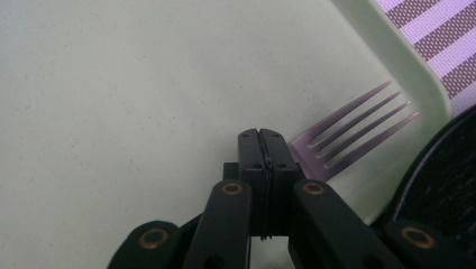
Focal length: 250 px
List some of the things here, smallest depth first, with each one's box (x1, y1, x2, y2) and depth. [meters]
- black bowl: [382, 106, 476, 258]; 0.099 m
- light green tray: [0, 0, 451, 269]; 0.114 m
- purple striped cloth: [375, 0, 476, 115]; 0.134 m

